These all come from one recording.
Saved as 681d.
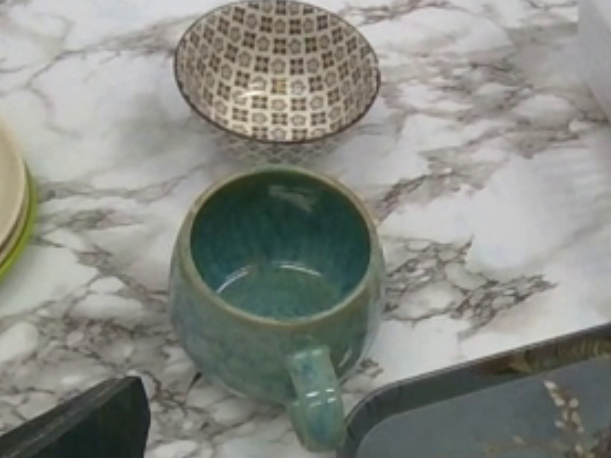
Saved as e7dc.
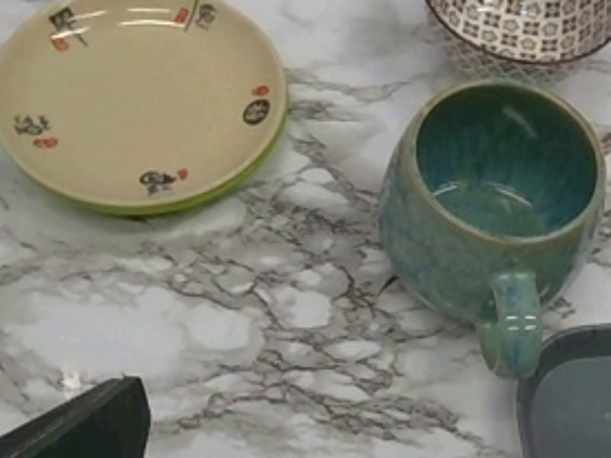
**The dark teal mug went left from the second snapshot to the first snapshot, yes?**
Yes

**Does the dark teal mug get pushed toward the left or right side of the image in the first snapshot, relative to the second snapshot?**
Left

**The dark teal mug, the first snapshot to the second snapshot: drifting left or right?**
Right

